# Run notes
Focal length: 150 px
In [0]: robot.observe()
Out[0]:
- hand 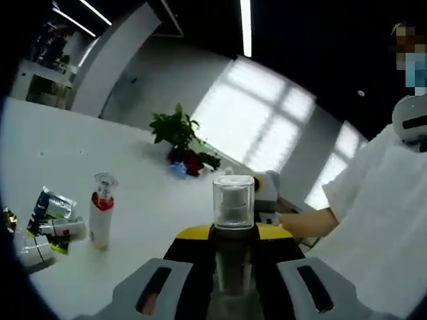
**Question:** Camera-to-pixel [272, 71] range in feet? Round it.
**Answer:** 7

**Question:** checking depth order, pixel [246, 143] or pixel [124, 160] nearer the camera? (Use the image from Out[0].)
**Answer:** pixel [124, 160]

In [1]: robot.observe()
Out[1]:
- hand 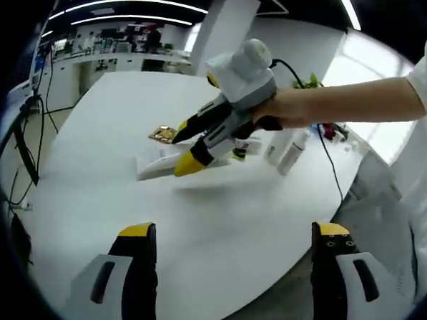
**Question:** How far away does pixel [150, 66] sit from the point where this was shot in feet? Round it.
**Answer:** 8

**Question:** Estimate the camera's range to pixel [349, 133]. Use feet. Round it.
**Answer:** 5

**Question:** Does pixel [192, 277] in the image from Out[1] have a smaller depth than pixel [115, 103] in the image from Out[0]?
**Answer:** yes

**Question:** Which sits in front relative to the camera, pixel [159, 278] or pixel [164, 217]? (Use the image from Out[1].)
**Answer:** pixel [159, 278]

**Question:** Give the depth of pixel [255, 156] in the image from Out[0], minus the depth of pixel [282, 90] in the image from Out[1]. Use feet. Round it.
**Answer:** 7

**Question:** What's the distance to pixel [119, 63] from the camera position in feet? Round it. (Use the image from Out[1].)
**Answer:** 5

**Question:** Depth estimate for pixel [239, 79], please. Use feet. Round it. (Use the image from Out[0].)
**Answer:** 7

